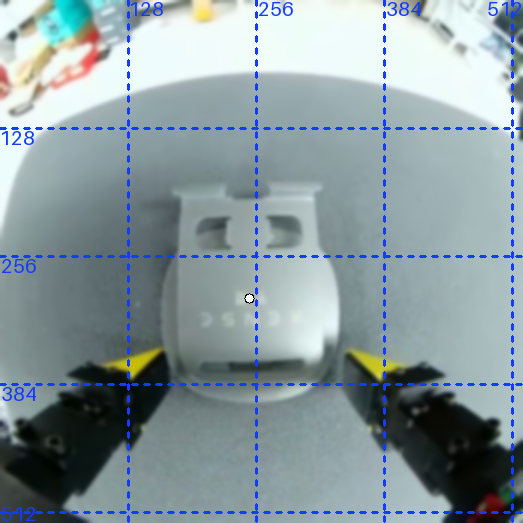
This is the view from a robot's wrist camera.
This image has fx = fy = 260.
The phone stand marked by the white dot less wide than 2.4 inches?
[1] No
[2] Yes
1
